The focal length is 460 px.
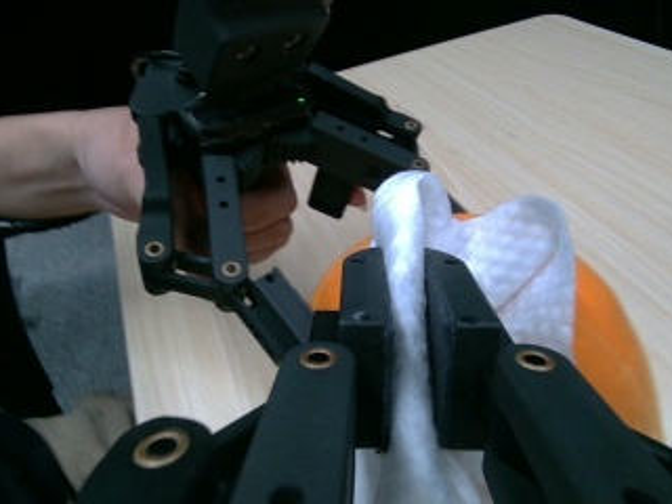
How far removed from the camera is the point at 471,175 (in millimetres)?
363

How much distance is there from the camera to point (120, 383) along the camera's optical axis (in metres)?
1.066

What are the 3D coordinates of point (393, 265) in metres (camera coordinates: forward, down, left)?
(0.095, 0.003, -0.012)

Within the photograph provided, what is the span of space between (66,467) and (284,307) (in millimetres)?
272

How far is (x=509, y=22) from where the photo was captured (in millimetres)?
646

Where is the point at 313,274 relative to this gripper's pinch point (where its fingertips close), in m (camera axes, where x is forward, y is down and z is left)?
(0.196, 0.008, 0.028)

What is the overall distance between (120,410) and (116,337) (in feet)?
2.953

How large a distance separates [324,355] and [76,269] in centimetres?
151.5

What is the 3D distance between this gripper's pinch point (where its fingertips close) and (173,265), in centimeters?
7.2

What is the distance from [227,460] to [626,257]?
298 mm

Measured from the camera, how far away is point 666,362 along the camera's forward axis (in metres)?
0.228

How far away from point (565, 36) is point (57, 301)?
1.347m

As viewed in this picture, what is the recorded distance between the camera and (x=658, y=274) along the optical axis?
26.9 centimetres

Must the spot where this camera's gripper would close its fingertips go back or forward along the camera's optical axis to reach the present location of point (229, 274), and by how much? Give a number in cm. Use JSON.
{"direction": "forward", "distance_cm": 3.1}

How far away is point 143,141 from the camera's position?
0.161 meters

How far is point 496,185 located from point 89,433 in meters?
0.355

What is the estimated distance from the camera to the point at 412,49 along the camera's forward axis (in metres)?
0.643

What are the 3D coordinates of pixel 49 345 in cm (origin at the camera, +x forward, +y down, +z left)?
(117.5, 23.6, 72.2)

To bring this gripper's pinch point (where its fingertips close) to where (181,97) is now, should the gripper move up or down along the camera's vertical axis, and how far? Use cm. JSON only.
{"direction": "up", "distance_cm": 6.4}

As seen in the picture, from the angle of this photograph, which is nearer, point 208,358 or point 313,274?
point 208,358

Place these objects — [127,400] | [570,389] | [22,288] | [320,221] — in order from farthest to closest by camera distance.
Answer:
[22,288] → [127,400] → [320,221] → [570,389]

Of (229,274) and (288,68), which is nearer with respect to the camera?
(229,274)

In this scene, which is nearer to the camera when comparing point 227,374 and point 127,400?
point 227,374

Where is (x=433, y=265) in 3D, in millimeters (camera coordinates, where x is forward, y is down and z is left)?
(92, 3, -20)

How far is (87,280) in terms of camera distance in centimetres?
134.0

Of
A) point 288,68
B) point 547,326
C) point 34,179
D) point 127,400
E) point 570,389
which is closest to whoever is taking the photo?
point 570,389

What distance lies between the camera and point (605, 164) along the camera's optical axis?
0.353 meters
